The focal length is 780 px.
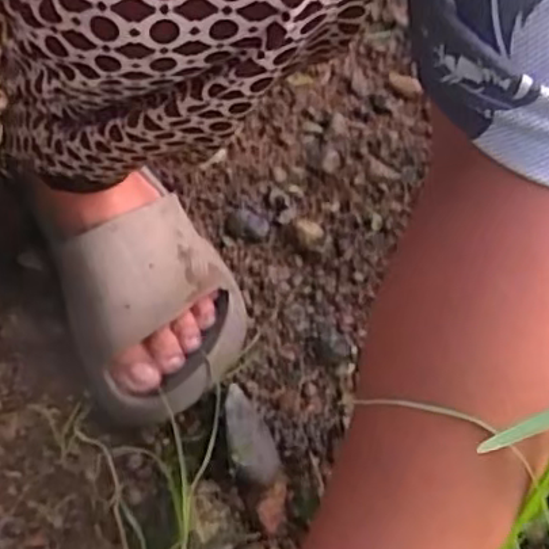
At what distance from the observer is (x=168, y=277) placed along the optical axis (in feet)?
1.645

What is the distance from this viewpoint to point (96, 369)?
49.6 centimetres

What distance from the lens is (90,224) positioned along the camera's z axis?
492 millimetres

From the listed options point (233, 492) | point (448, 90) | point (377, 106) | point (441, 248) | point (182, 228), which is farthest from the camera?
point (377, 106)

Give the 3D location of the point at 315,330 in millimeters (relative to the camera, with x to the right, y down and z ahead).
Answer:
(28, 38, 545)

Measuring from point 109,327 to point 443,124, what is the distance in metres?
0.279

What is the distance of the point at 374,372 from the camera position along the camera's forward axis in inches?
11.35

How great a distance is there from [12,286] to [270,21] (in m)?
0.375

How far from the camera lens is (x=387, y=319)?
291 millimetres

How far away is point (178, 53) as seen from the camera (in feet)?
0.753

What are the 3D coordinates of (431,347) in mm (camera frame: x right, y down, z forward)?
(54, 25, 272)

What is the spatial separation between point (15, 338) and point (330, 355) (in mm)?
211

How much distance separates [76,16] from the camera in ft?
0.706

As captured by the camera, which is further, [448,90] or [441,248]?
[441,248]

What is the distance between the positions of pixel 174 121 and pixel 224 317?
0.773ft

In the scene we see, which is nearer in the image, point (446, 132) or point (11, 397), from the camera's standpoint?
point (446, 132)

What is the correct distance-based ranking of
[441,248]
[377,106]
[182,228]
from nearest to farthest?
[441,248]
[182,228]
[377,106]

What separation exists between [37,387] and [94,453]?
62 millimetres

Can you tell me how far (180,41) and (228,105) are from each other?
5.5 cm

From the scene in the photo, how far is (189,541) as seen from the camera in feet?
1.453

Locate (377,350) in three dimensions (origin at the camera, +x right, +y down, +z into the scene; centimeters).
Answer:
(3.8, 2.8, 29.1)

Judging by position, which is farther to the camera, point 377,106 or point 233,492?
point 377,106

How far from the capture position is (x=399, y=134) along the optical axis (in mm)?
636
